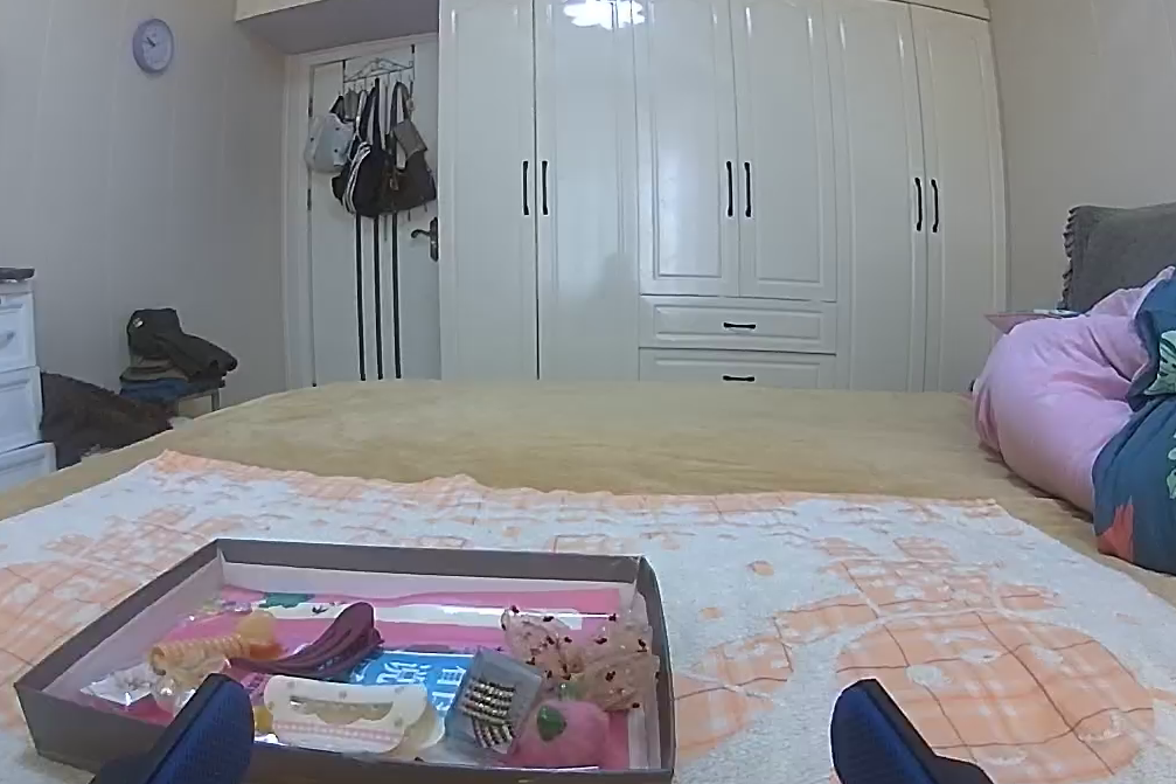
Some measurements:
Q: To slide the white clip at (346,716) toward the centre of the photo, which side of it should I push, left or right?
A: left
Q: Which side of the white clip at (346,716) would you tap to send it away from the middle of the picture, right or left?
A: right
